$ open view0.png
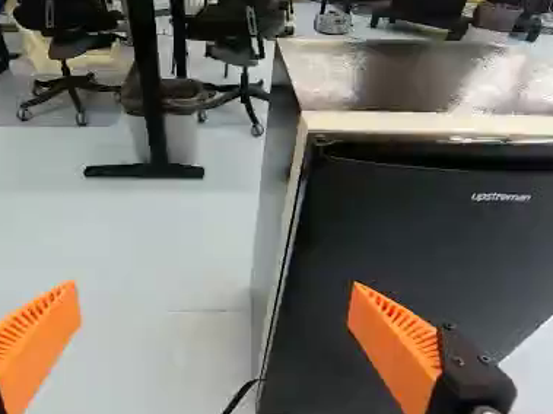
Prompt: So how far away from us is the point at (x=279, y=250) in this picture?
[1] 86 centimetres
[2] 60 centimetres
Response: 2

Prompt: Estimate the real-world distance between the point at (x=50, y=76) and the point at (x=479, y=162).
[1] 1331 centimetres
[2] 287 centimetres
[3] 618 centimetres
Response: 2

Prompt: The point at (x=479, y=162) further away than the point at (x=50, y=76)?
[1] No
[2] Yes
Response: 1

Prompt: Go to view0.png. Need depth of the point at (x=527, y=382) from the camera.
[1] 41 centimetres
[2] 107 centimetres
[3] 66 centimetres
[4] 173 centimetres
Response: 2

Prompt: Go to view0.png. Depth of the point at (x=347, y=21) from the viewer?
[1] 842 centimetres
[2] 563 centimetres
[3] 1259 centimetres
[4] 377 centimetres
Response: 4

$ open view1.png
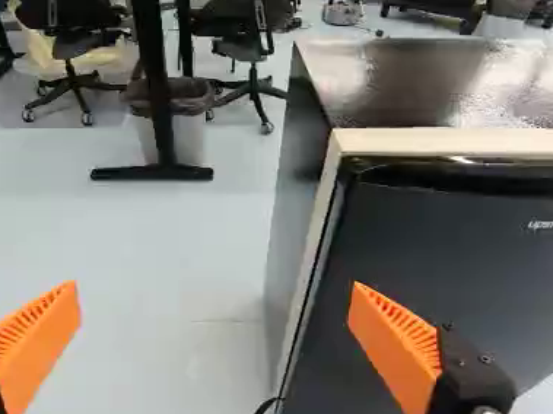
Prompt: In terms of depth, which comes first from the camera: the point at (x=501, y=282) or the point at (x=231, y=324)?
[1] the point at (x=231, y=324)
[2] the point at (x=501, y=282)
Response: 2

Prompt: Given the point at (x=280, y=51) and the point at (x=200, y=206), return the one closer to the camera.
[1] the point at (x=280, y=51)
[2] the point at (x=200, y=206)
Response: 2

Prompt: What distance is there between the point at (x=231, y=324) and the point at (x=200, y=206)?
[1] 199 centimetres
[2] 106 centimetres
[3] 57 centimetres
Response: 3

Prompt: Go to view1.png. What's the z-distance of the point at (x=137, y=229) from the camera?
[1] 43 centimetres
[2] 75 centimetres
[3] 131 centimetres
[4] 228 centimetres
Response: 3

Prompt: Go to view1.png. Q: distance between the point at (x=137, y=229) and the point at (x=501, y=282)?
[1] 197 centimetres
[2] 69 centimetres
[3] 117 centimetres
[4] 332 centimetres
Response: 3

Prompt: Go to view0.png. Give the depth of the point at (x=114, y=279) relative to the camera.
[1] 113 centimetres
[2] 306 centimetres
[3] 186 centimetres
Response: 1

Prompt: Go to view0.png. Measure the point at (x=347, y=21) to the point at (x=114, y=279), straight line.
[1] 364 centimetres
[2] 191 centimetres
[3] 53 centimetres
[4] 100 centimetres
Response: 1

